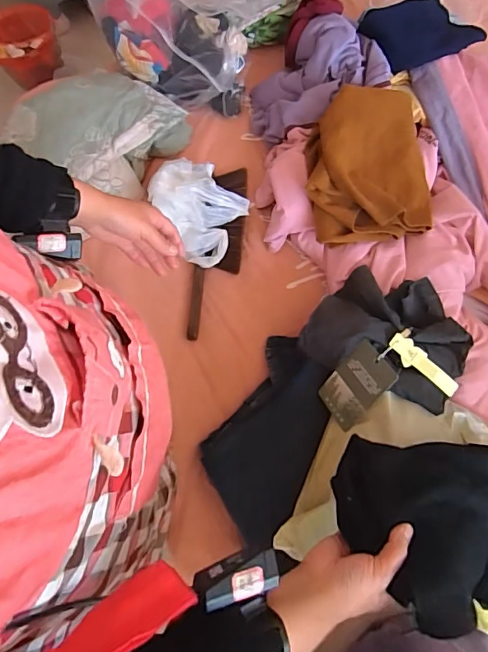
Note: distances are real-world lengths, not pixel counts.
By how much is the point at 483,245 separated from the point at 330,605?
23.80 inches

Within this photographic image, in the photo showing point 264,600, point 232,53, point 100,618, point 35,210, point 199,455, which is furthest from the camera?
point 232,53

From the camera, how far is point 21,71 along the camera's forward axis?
1.450m

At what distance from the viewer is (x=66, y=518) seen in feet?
0.999

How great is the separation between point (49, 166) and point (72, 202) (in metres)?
0.045

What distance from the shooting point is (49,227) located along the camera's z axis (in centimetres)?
51.7

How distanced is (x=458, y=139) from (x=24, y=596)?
0.908m

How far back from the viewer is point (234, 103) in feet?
3.076

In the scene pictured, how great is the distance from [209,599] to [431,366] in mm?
430

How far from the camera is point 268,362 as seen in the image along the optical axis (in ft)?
2.749

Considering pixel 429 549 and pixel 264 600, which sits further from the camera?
pixel 429 549

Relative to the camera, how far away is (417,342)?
0.703 meters

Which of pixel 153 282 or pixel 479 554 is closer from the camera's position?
pixel 479 554

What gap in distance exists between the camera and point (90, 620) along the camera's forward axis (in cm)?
28.6

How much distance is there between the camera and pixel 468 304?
833mm

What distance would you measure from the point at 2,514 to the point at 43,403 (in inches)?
2.63

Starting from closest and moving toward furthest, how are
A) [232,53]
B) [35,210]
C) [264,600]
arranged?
1. [264,600]
2. [35,210]
3. [232,53]

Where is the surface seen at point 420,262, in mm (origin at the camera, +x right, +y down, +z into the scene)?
(309, -117, 756)

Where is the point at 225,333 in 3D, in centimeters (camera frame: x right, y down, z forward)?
(-2.8, 0.1, 87.0)

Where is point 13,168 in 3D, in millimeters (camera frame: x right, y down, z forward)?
(-230, -166, 469)

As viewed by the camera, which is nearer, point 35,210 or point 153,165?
point 35,210

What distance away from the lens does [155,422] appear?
522 millimetres

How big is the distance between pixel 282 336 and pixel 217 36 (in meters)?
0.634
